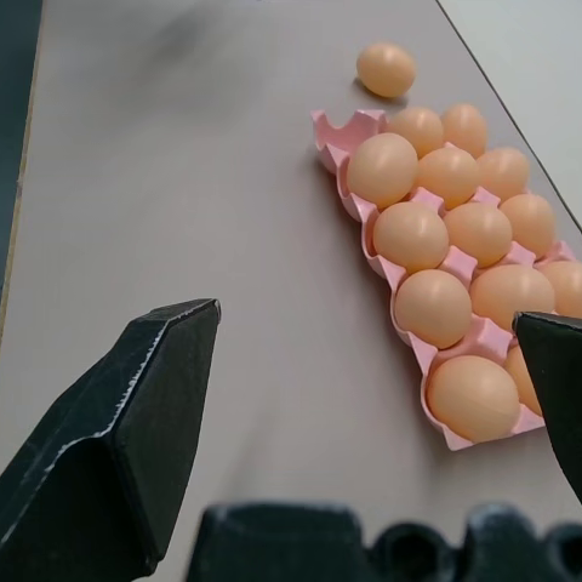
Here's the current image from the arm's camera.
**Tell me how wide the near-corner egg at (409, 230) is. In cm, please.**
4 cm

